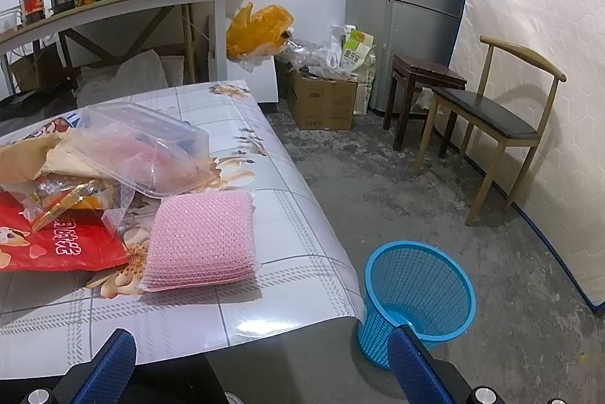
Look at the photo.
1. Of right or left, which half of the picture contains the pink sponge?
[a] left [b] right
[a]
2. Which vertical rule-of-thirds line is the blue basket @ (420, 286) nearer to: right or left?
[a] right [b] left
[a]
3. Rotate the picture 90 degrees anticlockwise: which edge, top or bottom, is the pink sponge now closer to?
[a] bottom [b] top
[a]
